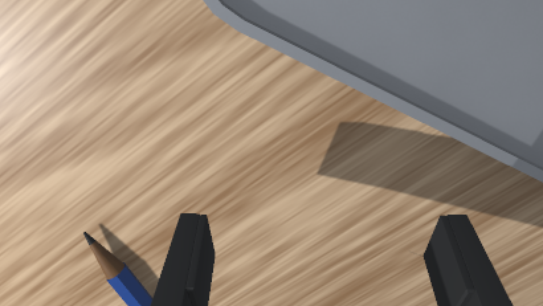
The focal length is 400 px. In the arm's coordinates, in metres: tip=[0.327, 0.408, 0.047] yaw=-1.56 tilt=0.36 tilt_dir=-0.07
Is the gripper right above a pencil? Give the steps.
Pencil: pixel (127, 286)
Where the gripper would land: (307, 164)
Error right in the picture ≈ -0.074 m
Error up in the picture ≈ -0.050 m
Picture right, in the arm's axes = (cos(yaw), sin(yaw)) = (cos(-1.56), sin(-1.56)) = (0.011, -1.000)
Picture up, in the arm's axes = (-sin(yaw), cos(yaw)) = (1.000, 0.011)
Move = error right · picture right + error up · picture up = -0.074 · (0.011, -1.000) + (-0.050) · (1.000, 0.011) = (-0.051, 0.073) m
Goal = tip + move = (0.327, 0.408) + (-0.051, 0.073) = (0.276, 0.481) m
Distance to move = √((-0.051)² + 0.073²) = 0.089 m
Lined up (within 0.02 m)? 0.089 ≥ 0.02, so no
